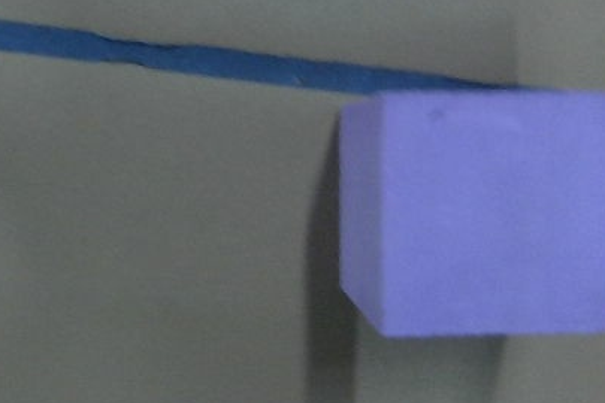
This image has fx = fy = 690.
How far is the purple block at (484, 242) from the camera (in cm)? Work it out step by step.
Actual size ≈ 5.9 cm
Edges: (484, 91), (484, 333)
Size in the image = 333 − 91 = 242 px
Depth = focal length × actual size ÷ size in the image = 690 × 5.9 ÷ 242 = 16.8 cm
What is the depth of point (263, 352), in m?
0.226
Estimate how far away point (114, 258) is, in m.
0.223
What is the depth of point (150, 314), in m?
0.224
